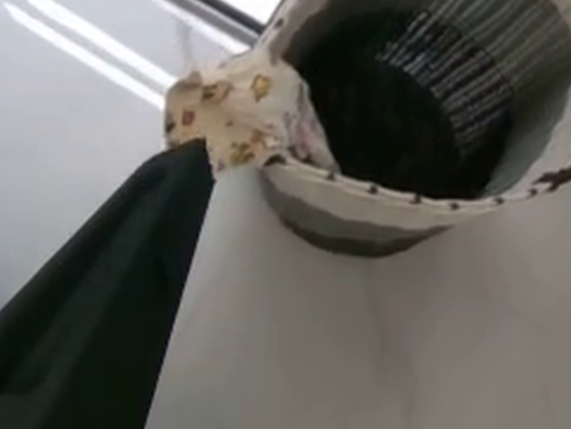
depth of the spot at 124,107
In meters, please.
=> I'd estimate 1.130 meters.
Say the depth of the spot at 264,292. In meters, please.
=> Approximately 1.126 meters.
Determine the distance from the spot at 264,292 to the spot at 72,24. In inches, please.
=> Close to 18.2 inches.
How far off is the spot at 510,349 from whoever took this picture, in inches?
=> Its depth is about 46.8 inches.
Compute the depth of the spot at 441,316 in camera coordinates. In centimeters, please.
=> I'd say 117.6 centimeters.
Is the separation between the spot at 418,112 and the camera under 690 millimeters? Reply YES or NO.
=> NO.
